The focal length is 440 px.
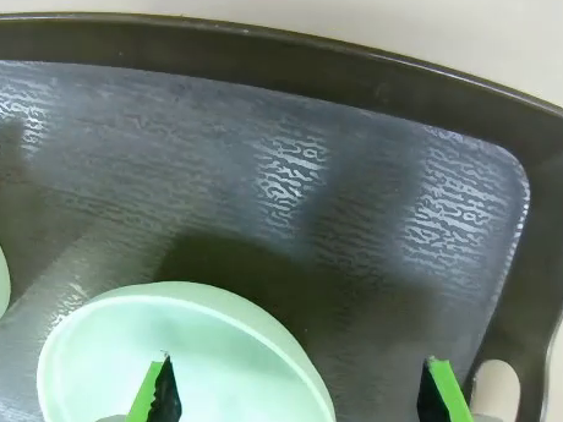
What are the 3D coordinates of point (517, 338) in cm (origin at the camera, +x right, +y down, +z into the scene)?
(9.4, 4.9, 15.5)

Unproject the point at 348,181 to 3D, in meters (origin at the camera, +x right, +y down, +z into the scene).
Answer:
(0.025, -0.011, 0.163)

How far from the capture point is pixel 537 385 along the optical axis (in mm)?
145

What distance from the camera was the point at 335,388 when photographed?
0.605 ft

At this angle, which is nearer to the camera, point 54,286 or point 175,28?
point 175,28

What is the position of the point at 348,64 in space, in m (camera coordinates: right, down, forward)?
(0.021, -0.047, 0.135)

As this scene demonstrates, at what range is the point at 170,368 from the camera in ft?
0.43

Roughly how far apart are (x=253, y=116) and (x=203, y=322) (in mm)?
79

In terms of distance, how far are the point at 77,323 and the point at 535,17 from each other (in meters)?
0.20

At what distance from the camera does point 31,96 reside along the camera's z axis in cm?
17.0

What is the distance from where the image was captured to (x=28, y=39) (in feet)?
0.50

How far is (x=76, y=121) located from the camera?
0.17 metres

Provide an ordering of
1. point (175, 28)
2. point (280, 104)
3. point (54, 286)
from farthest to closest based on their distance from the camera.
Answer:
point (54, 286)
point (280, 104)
point (175, 28)

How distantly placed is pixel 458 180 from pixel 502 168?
0.02 m

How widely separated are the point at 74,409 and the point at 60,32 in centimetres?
14.6

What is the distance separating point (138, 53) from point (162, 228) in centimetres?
7.0

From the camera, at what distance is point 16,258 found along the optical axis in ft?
0.63

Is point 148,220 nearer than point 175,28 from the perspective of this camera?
No

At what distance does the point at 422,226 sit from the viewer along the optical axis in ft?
0.53

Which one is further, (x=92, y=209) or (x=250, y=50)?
(x=92, y=209)

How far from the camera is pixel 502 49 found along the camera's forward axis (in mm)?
147

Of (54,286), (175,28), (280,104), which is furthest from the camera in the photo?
(54,286)

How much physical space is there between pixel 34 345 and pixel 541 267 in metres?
0.24
